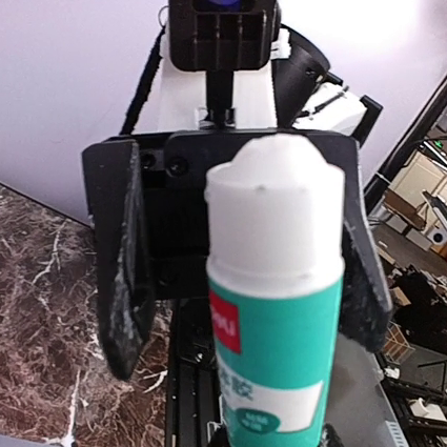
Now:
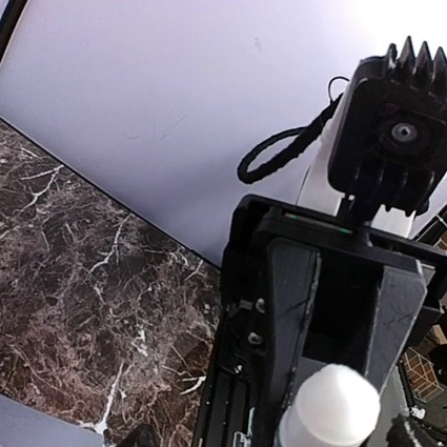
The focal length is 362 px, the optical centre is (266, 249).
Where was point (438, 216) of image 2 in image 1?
[378, 173]
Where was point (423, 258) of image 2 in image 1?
moved
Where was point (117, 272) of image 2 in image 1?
[60, 280]
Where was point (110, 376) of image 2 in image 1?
[69, 386]
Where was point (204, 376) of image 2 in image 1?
[165, 370]
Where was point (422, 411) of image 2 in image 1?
[396, 371]
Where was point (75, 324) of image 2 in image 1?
[24, 339]
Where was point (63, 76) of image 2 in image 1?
out of view
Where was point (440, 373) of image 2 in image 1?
[408, 334]
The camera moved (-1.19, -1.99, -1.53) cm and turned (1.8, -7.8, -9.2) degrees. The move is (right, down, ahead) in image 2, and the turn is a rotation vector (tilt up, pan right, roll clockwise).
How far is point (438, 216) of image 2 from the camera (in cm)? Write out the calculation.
In image 1: (378, 173)
Lens distortion: too large to triangulate
Depth ≈ 70.8 cm
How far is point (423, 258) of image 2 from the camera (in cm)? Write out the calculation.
In image 1: it moved, so can't triangulate
Depth ≈ 15.2 cm
